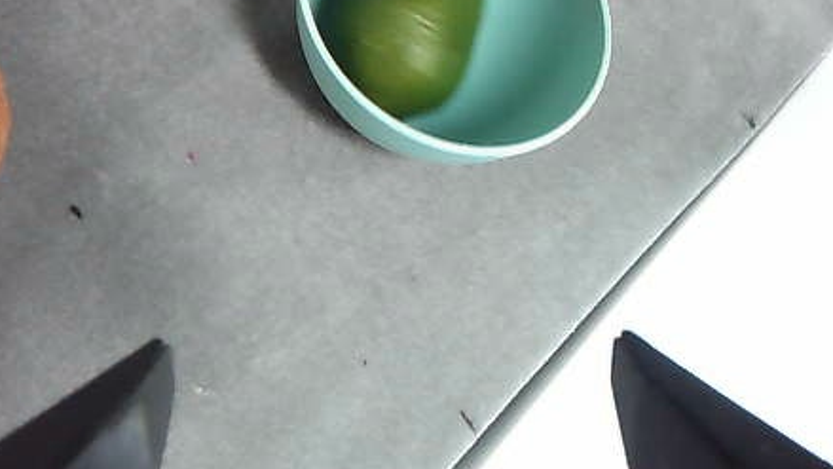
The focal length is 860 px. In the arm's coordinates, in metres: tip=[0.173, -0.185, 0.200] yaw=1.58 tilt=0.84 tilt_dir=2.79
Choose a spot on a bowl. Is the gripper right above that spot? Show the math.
Bowl: at (562, 59)
Going straight down, the gripper lands at: (195, 457)
Offset right in the picture ≈ 0.118 m
Offset up in the picture ≈ 0.143 m
Picture right, in the arm's axes = (cos(yaw), sin(yaw)) = (cos(1.58), sin(1.58)) = (-0.009, 1.000)
Picture up, in the arm's axes = (-sin(yaw), cos(yaw)) = (-1.000, -0.009)
Move = offset right * picture right + offset up * picture up = 0.118 * (-0.009, 1.000) + 0.143 * (-1.000, -0.009) = (-0.144, 0.117) m
Target = tip + move = (0.173, -0.185) + (-0.144, 0.117) = (0.029, -0.068) m
Length of the move = sqrt((-0.144)^2 + 0.117^2) = 0.186 m
Lined up (within 0.02 m)? 0.186 >= 0.02, so no
